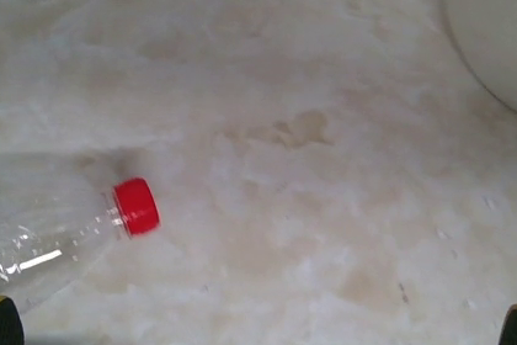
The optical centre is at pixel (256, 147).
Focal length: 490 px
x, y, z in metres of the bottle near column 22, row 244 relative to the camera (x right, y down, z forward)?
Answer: (-0.124, 0.052, 0.256)
